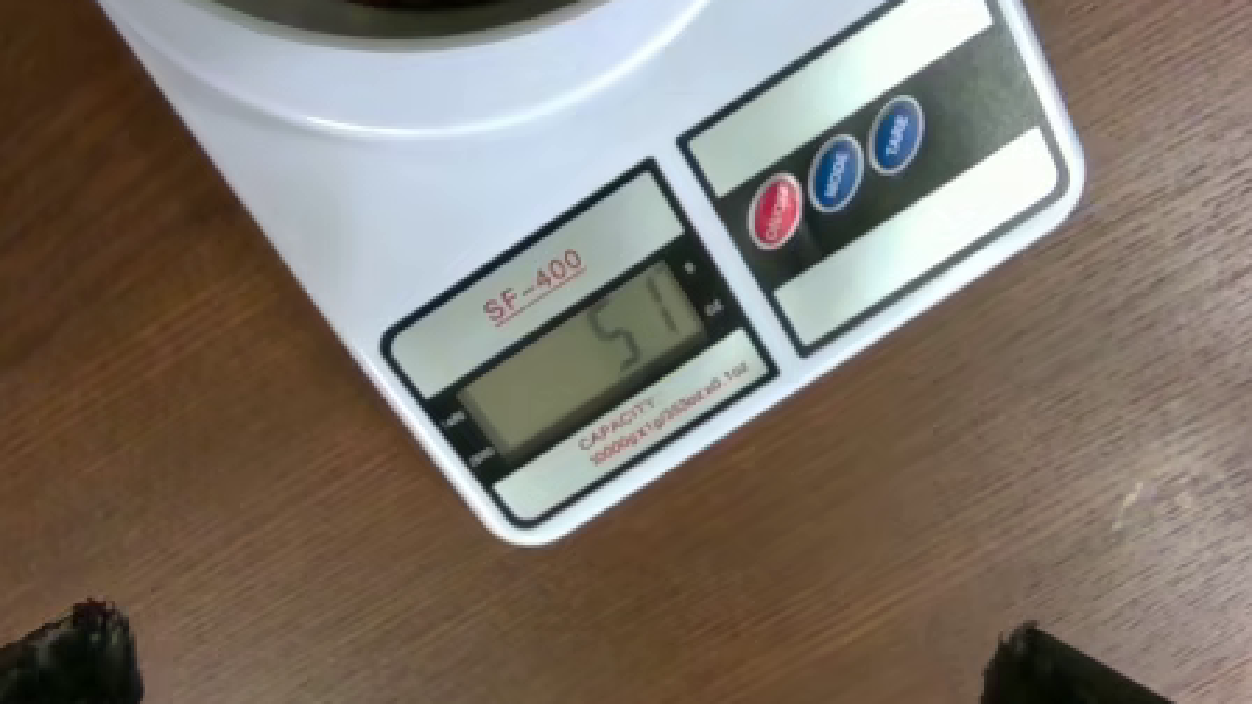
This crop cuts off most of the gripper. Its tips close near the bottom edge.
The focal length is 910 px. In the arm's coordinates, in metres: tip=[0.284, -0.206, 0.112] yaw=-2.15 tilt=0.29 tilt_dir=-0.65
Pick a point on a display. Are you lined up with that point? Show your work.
Display: at (635, 325)
Going straight down, the gripper lands at: (563, 425)
Offset right in the image ≈ 0.015 m
Offset up in the image ≈ 0.022 m
Image right, in the arm's axes = (cos(yaw), sin(yaw)) = (cos(-2.15), sin(-2.15)) = (-0.547, -0.837)
Image up, in the arm's axes = (-sin(yaw), cos(yaw)) = (0.837, -0.547)
Move = offset right × image right + offset up × image up = 0.015 × (-0.547, -0.837) + 0.022 × (0.837, -0.547) = (0.010, -0.025) m
Target = tip + move = (0.284, -0.206) + (0.010, -0.025) = (0.294, -0.231) m
Length of the move = √(0.010² + (-0.025)²) = 0.027 m
Lined up (within 0.02 m)? 0.027 ≥ 0.02, so no
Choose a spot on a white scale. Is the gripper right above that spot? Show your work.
White scale: at (610, 210)
Going straight down, the gripper lands at: (563, 425)
Offset right in the image ≈ 0.009 m
Offset up in the image ≈ 0.047 m
Image right, in the arm's axes = (cos(yaw), sin(yaw)) = (cos(-2.15), sin(-2.15)) = (-0.547, -0.837)
Image up, in the arm's axes = (-sin(yaw), cos(yaw)) = (0.837, -0.547)
Move = offset right × image right + offset up × image up = 0.009 × (-0.547, -0.837) + 0.047 × (0.837, -0.547) = (0.034, -0.033) m
Target = tip + move = (0.284, -0.206) + (0.034, -0.033) = (0.318, -0.239) m
Length of the move = √(0.034² + (-0.033)²) = 0.047 m
Lined up (within 0.02 m)? 0.047 ≥ 0.02, so no
